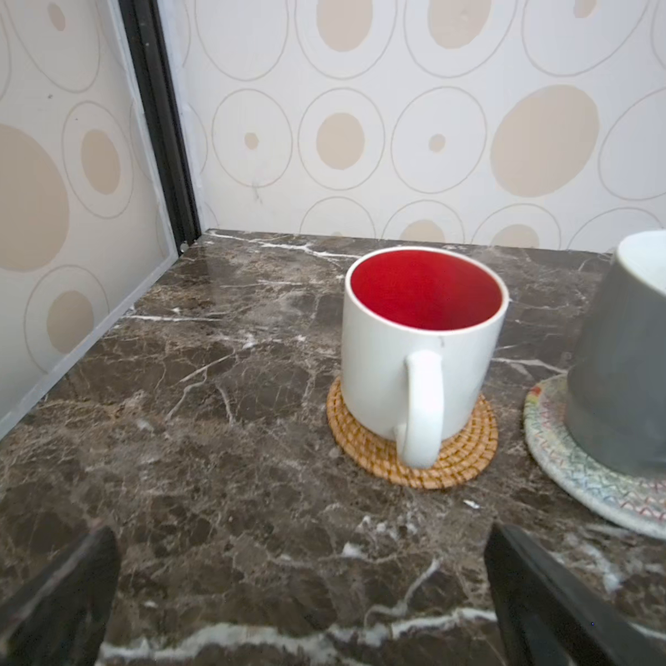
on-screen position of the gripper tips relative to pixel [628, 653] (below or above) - Above.
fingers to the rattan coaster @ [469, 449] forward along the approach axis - 10.4 cm.
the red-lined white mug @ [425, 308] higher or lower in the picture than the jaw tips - Higher.
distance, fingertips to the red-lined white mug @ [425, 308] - 18.4 cm.
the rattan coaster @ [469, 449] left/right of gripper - Right.
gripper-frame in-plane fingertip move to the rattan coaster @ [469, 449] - Right by 9.9 cm, down by 6.7 cm.
